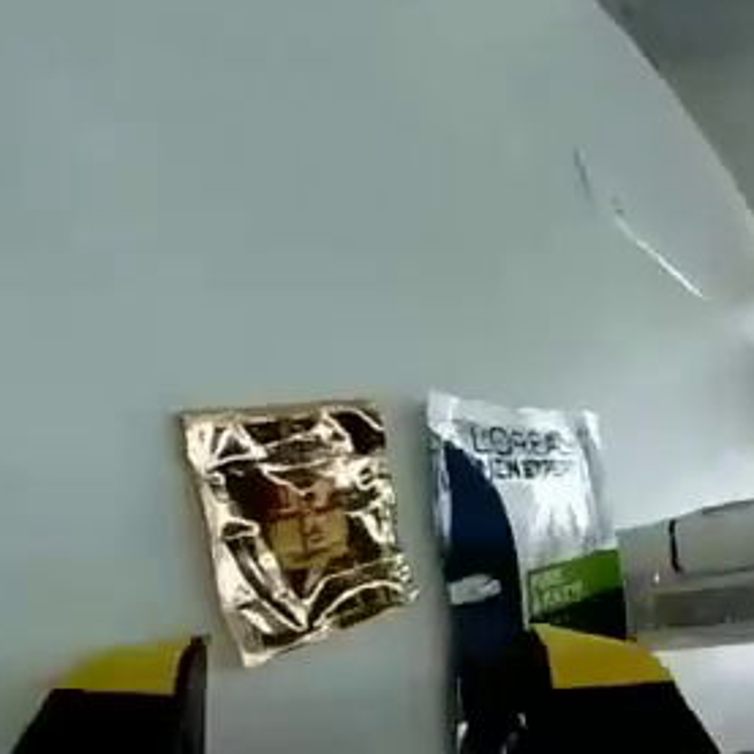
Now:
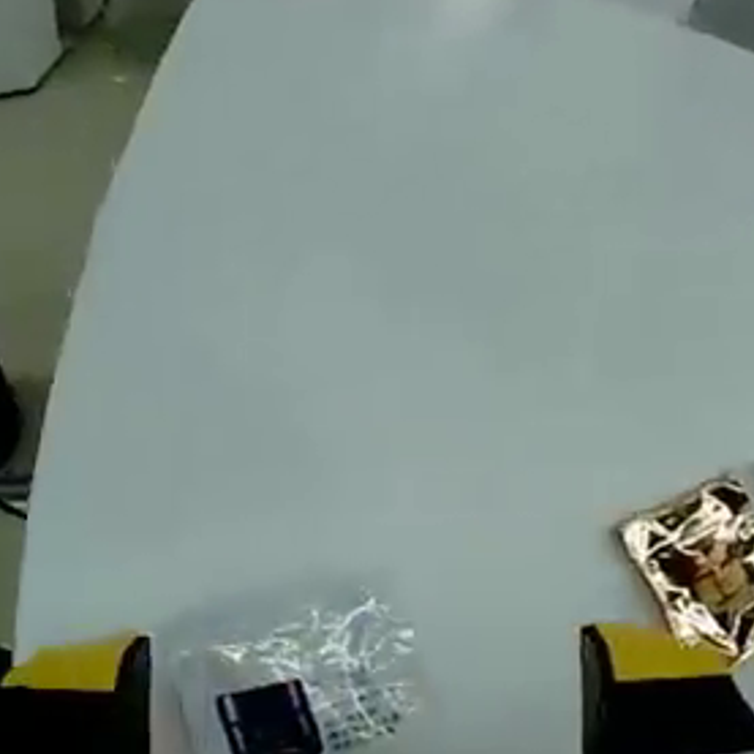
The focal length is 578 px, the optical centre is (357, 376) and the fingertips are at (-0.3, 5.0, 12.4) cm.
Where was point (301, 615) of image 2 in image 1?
out of view
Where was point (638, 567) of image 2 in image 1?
[195, 476]
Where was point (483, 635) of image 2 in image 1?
out of view
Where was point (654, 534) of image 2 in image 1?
[235, 443]
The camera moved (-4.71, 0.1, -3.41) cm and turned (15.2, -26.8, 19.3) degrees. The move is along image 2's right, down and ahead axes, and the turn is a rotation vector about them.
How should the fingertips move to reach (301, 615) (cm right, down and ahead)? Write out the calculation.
Same point in image 1: out of view, so can't triangulate
Estimated depth ~ 13.5 cm
Right of the camera ~ -1.4 cm
Down from the camera ~ 6.0 cm
Offset = (right, down, depth) - fingertips = (-1.4, 6.0, 13.5) - (-0.3, 5.0, 12.4) = (-1.1, 1.0, 1.1) cm
Between the fingers? maybe
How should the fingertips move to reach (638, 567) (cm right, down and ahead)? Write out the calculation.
Same point in image 1: (195, 476)
Lens distortion: too large to triangulate
Estimated depth ~ 15.3 cm
Right of the camera ~ 8.5 cm
Down from the camera ~ 5.8 cm
Offset = (right, down, depth) - fingertips = (8.5, 5.8, 15.3) - (-0.3, 5.0, 12.4) = (8.8, 0.8, 2.9) cm
Between the fingers? no
